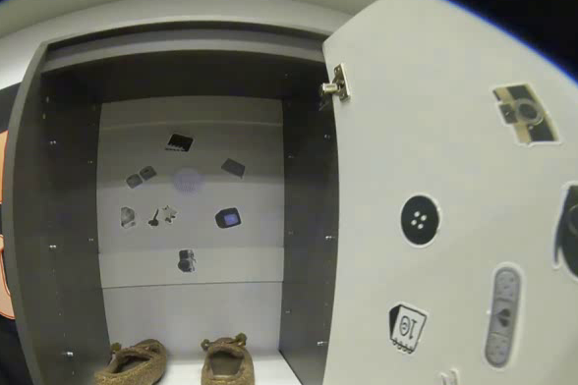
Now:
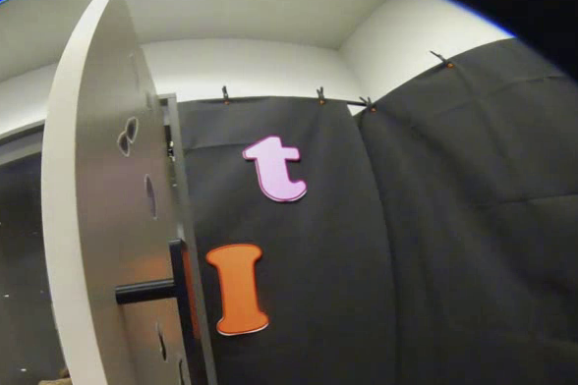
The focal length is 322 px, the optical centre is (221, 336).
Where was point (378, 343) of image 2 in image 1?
hidden
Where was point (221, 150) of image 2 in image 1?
hidden
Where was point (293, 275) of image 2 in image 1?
hidden
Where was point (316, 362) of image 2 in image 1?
hidden
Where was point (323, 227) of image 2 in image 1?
hidden
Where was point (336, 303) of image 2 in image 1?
hidden
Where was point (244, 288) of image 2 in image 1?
hidden
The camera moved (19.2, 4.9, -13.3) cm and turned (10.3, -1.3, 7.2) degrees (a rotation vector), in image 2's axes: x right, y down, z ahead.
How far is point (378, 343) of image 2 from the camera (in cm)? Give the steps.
In image 1: hidden, so can't triangulate
Depth by eye ~ 96.4 cm
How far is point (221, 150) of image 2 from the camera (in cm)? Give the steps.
In image 1: hidden, so can't triangulate
Depth by eye ~ 85.4 cm
